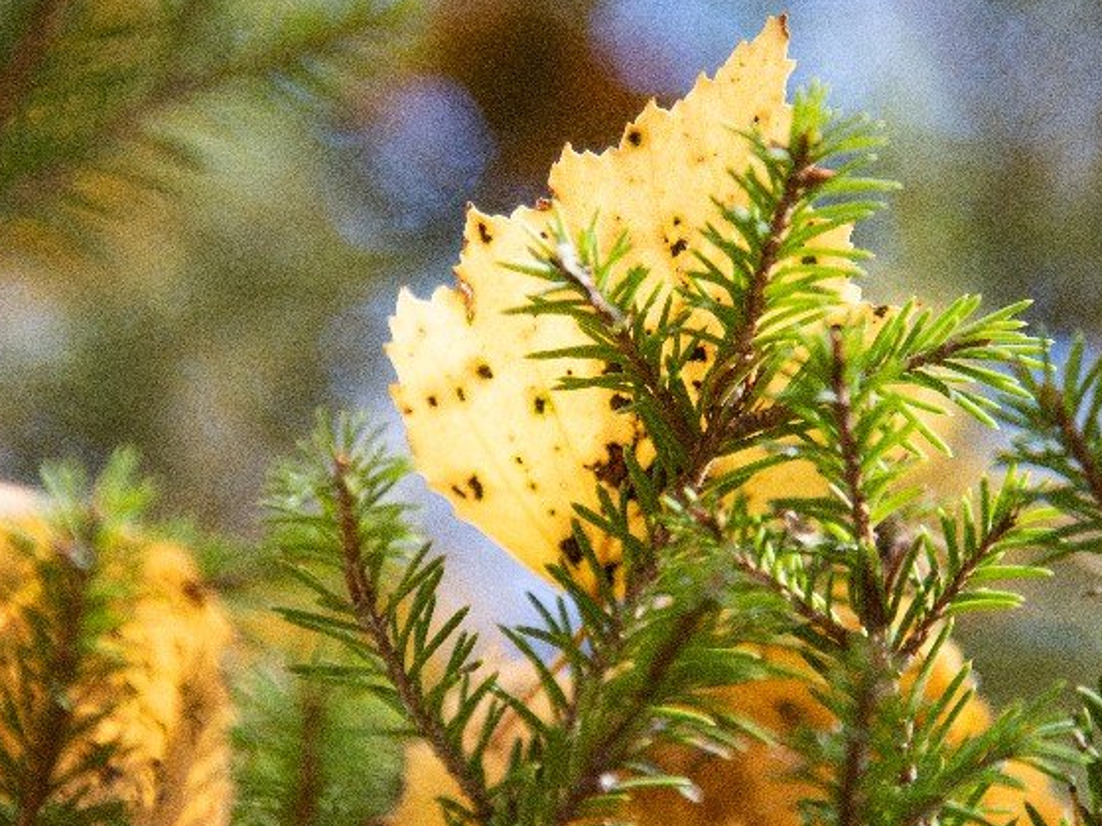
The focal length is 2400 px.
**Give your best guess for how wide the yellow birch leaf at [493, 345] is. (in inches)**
Roughly 1.3 inches

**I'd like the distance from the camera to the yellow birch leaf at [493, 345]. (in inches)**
Roughly 7.5 inches

